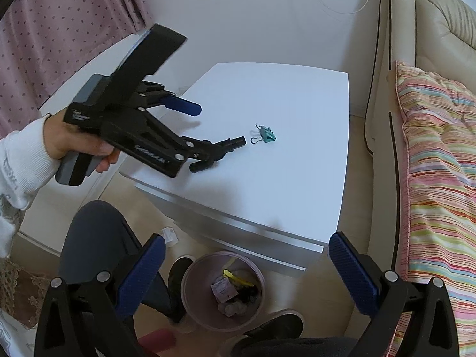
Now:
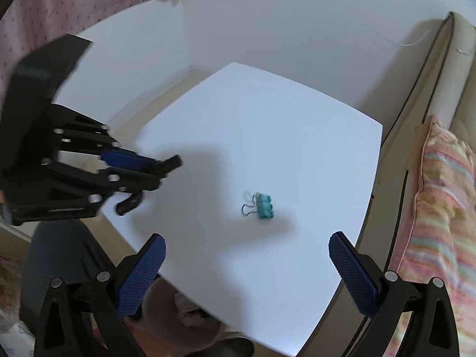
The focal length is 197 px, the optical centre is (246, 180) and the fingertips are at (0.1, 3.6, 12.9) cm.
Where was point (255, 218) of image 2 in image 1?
[262, 143]
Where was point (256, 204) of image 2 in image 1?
[261, 134]
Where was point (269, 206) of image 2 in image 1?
[270, 134]
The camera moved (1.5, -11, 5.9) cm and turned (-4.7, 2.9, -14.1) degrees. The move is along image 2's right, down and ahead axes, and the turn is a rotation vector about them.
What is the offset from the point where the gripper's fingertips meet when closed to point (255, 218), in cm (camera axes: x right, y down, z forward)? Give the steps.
In image 1: (262, 143)
Lens distortion: small
With the camera's turn undone = (262, 143) rotated by (4.7, -2.9, 14.1) degrees = (263, 130)
Shift in y = 130 - 218 = -88 px
Pixels from centre = 130 - 180 = -50 px
Depth = (focal length × move down - pixels from centre × move ahead) / shift = (197 × (-11) - (-50) × 5.9) / (-88) = (-2167 - (-295)) / (-88) = -1872 / (-88) = 21.3 cm
Right of the camera = (x - centre x) × depth / focal length = (255 - 246) × 21.3 / 197 = 1.0 cm
Down from the camera = (y - centre y) × depth / focal length = (218 - 180) × 21.3 / 197 = 4.1 cm
Offset = (right, down, depth) - fingertips = (1.0, 4.1, 21.3) - (0.1, 3.6, 12.9) = (0.9, 0.5, 8.4) cm
Between the fingers? no
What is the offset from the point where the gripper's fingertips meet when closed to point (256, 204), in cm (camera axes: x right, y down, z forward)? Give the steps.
In image 1: (261, 134)
Lens distortion: small
With the camera's turn undone = (261, 134) rotated by (4.7, -2.9, 14.1) degrees = (264, 121)
Shift in y = 121 - 204 = -83 px
Pixels from centre = 121 - 180 = -59 px
Depth = (focal length × move down - pixels from centre × move ahead) / shift = (197 × (-11) - (-59) × 5.9) / (-83) = (-2167 - (-348.1)) / (-83) = -1818.9 / (-83) = 21.9 cm
Right of the camera = (x - centre x) × depth / focal length = (256 - 246) × 21.9 / 197 = 1.1 cm
Down from the camera = (y - centre y) × depth / focal length = (204 - 180) × 21.9 / 197 = 2.7 cm
Offset = (right, down, depth) - fingertips = (1.1, 2.7, 21.9) - (0.1, 3.6, 12.9) = (1.0, -0.9, 9.0) cm
Between the fingers? no
